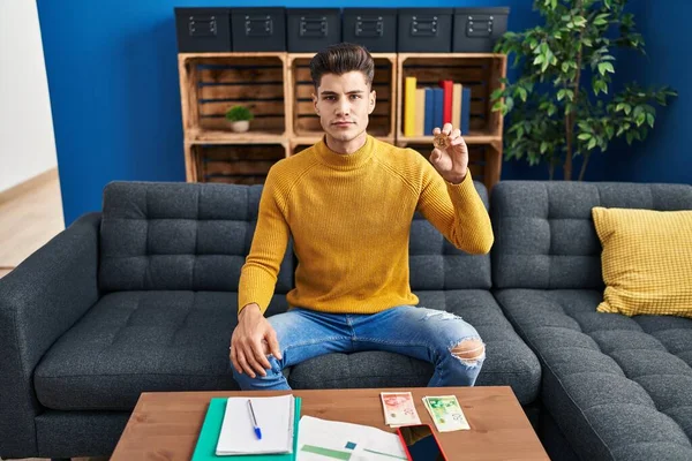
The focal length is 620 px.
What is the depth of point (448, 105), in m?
3.044
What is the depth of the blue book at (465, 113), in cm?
309.8
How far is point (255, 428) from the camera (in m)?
1.208
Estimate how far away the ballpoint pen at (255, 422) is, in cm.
121.8
